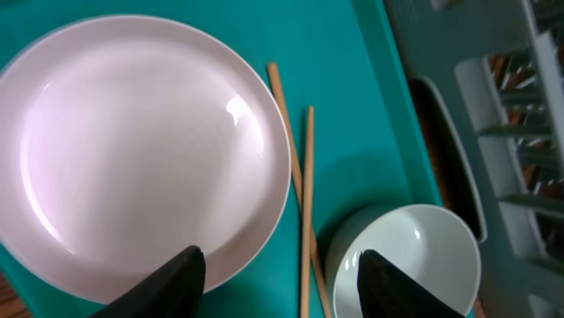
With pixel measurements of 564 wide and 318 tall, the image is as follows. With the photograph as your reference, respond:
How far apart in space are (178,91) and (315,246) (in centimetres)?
15.8

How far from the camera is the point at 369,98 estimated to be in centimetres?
23.1

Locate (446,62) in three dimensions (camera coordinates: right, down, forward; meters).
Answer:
(0.109, -0.065, 0.189)

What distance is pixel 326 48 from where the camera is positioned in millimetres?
218

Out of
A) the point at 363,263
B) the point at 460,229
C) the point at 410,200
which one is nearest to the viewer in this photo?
the point at 363,263

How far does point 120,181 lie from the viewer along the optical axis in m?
0.200

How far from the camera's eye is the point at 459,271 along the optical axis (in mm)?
227

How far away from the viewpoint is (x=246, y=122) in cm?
21.3

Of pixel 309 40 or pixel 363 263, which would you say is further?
pixel 309 40

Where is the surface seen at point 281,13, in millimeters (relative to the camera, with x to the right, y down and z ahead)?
(-1, -107, 208)

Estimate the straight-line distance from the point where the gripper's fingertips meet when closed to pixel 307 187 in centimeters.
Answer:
12.8

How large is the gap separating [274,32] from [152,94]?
0.098m

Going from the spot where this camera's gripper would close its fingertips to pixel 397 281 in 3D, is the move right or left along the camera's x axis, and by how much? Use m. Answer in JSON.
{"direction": "right", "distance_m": 0.029}

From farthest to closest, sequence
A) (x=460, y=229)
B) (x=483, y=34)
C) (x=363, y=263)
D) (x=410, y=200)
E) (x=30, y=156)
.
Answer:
(x=410, y=200), (x=460, y=229), (x=30, y=156), (x=483, y=34), (x=363, y=263)

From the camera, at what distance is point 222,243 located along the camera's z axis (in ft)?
0.717

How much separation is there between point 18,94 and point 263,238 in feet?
0.594

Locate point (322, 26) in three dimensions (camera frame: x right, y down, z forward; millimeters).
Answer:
(30, -100, 215)

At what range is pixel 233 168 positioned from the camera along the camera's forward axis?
0.707 ft

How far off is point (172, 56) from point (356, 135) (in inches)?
5.89

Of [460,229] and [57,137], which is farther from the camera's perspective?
[460,229]

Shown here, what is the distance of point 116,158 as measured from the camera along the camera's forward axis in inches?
7.79

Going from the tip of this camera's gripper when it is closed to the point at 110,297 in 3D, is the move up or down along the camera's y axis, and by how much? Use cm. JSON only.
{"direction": "down", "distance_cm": 5.8}

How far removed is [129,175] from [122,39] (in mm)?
91

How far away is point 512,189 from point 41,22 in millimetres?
331

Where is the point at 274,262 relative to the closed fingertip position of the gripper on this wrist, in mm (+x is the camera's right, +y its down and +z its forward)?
(-6, 50, 138)

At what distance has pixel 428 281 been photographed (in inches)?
9.73
